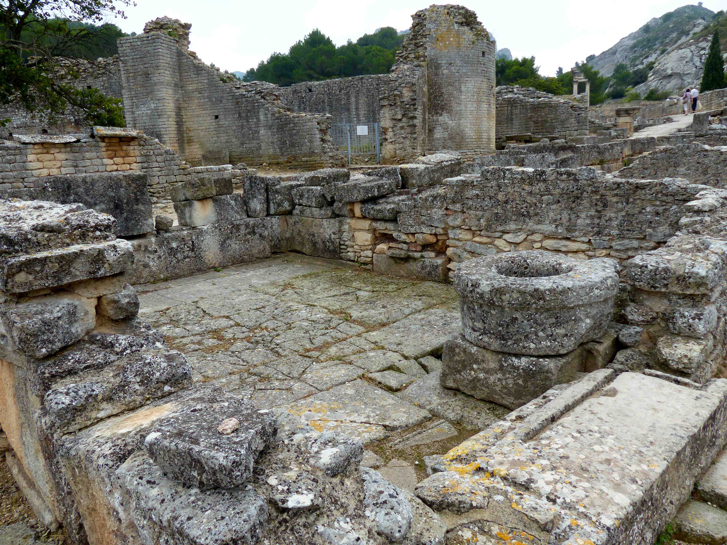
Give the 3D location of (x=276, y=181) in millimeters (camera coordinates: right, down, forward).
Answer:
(-1267, -1317, 7418)

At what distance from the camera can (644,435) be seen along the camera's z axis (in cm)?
198

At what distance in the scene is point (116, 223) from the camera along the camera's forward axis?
85.1 inches

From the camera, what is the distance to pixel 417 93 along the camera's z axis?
18547 mm

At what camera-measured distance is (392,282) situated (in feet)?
19.7

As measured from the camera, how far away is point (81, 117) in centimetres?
1862

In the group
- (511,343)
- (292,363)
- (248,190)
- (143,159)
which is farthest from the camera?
(143,159)

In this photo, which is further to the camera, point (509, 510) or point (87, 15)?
point (87, 15)

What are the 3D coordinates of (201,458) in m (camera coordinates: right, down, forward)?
(-0.40, 0.47, 1.28)

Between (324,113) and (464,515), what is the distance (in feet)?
61.2

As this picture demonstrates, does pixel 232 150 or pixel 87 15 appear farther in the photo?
pixel 232 150

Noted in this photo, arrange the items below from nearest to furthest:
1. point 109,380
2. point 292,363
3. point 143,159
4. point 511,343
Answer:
point 109,380 → point 511,343 → point 292,363 → point 143,159

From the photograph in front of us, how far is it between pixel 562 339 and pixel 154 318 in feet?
12.5

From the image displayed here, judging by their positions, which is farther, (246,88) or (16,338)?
(246,88)

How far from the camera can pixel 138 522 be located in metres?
1.38

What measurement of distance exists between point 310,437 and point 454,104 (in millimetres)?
19307

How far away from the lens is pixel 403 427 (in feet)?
9.57

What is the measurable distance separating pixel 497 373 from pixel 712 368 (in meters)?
1.21

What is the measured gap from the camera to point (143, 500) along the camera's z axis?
4.45ft

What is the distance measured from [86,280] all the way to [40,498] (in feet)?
3.07

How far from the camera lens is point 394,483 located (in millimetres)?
2412

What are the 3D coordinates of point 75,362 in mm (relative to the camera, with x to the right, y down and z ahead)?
(-1130, 353, 2002)

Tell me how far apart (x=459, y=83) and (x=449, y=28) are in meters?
1.98
